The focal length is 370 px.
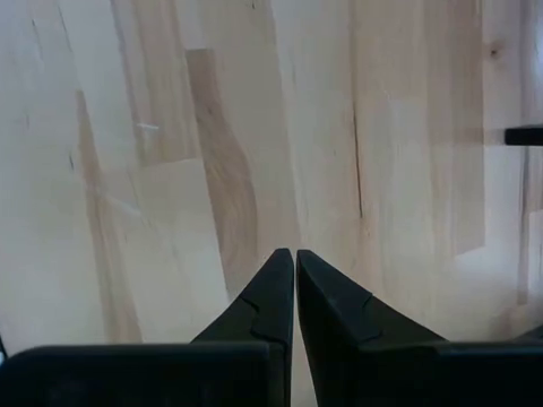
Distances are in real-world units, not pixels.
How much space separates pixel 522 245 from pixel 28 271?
0.984ft

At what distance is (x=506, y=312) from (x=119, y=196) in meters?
0.27

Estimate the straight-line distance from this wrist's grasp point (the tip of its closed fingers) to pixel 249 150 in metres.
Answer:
0.08

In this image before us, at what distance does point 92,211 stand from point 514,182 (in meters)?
0.26

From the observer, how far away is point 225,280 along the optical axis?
0.18m

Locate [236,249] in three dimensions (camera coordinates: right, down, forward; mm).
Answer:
(-17, 23, 181)

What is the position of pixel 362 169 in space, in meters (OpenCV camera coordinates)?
(0.050, -0.019, 0.200)

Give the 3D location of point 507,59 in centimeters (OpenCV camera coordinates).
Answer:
(14.6, -9.0, 22.6)

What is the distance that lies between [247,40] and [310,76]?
0.04 m

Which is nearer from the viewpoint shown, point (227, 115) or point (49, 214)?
point (49, 214)

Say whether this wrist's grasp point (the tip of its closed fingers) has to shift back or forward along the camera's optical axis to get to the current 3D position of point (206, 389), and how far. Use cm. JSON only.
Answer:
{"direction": "back", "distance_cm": 7.5}

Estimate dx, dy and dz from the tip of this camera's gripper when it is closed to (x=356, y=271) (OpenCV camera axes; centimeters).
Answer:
(4.0, 2.1, 10.1)

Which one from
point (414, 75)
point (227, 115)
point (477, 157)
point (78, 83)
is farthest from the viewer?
point (477, 157)

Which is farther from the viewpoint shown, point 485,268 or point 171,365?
point 485,268

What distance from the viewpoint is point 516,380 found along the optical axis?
3.5 centimetres

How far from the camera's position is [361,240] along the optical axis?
20.8 centimetres

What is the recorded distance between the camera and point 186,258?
17.2 centimetres

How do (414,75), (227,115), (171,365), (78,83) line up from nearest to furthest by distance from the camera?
1. (171,365)
2. (78,83)
3. (227,115)
4. (414,75)

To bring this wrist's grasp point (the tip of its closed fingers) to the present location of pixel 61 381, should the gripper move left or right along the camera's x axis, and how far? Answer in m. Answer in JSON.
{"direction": "left", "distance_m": 0.029}

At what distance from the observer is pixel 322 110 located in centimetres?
18.6

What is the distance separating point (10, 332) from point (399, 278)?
20.1 cm

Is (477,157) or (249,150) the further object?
(477,157)

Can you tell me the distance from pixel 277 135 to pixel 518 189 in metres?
0.18

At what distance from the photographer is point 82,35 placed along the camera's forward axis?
0.465 ft

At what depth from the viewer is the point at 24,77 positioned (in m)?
0.14

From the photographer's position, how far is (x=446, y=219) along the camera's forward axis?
23.0 cm

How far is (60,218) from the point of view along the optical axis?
150mm
